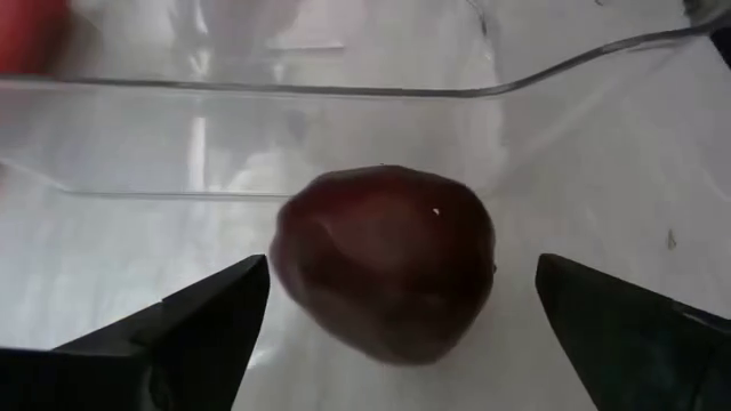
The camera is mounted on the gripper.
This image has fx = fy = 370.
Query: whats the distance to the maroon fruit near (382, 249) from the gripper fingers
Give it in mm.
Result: About 17 mm
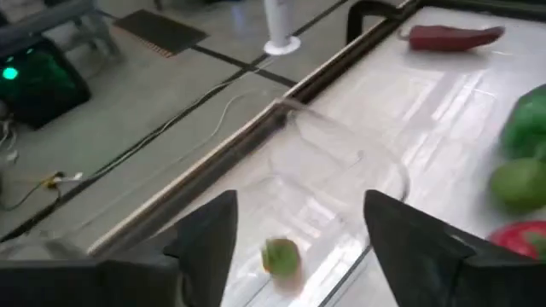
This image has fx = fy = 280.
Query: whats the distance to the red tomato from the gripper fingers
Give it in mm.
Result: About 181 mm
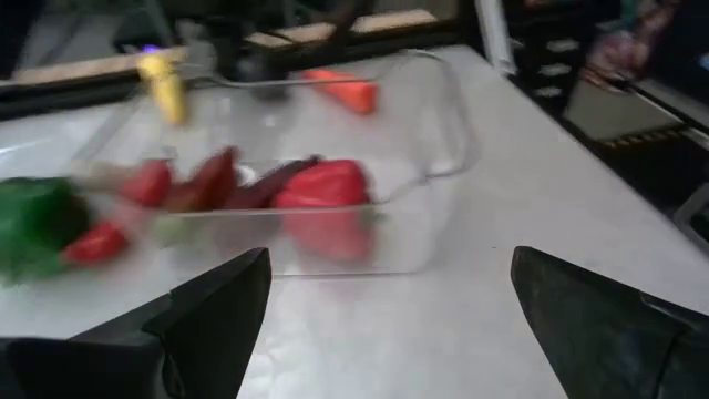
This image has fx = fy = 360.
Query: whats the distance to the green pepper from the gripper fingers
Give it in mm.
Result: About 305 mm
